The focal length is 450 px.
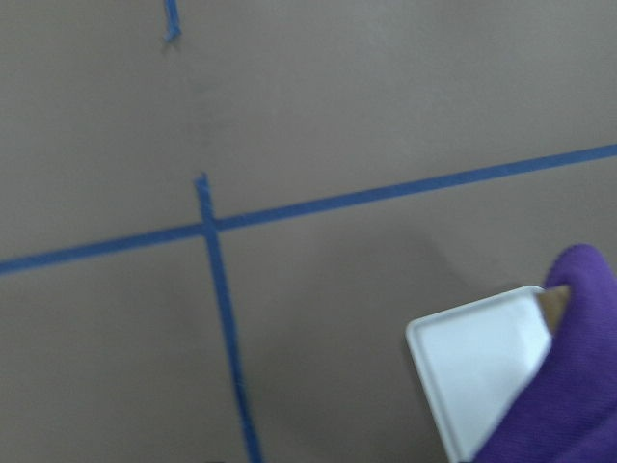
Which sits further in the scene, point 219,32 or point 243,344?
point 219,32

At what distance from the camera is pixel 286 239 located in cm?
33.5

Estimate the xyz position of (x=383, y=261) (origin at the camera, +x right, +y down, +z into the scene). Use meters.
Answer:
(0.055, 0.021, 0.335)

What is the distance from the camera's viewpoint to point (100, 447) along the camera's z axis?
0.969 ft

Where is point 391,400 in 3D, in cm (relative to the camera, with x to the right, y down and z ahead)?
(5.8, 11.6, 31.2)

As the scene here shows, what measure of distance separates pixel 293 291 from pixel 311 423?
3.57 inches

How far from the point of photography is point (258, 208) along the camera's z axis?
0.34m

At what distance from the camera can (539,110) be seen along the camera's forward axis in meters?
0.37

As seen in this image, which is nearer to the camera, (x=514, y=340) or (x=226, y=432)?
(x=226, y=432)

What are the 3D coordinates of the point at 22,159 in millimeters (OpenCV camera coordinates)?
(-216, -56, 337)

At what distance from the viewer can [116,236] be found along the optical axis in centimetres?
32.8

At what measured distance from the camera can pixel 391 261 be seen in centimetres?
33.5

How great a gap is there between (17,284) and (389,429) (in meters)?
0.28

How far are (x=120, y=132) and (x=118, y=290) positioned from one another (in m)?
0.12

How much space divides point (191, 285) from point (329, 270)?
0.10 m

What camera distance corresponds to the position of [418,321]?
324mm

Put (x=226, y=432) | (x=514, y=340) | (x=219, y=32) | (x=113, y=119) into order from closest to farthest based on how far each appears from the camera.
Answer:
(x=226, y=432), (x=514, y=340), (x=113, y=119), (x=219, y=32)

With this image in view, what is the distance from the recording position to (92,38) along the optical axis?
364 mm

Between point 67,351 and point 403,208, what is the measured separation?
0.858ft

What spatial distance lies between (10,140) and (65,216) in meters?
0.08

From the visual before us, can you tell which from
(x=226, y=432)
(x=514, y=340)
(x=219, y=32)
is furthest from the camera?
(x=219, y=32)

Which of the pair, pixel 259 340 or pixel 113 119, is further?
pixel 113 119

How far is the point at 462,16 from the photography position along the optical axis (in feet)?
1.28
